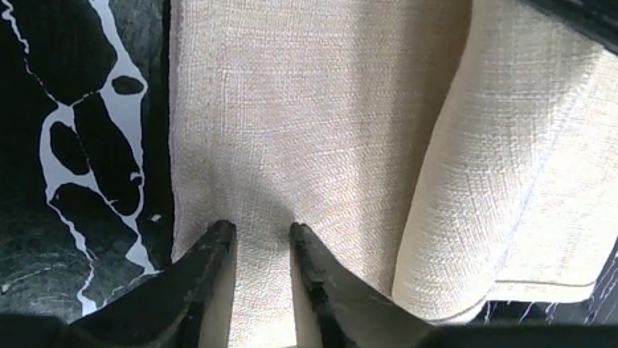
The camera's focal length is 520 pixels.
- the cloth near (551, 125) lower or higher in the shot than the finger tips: higher
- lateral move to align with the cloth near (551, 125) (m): right: 0.081
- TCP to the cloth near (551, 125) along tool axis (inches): 0.8
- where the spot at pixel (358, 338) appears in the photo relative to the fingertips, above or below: below
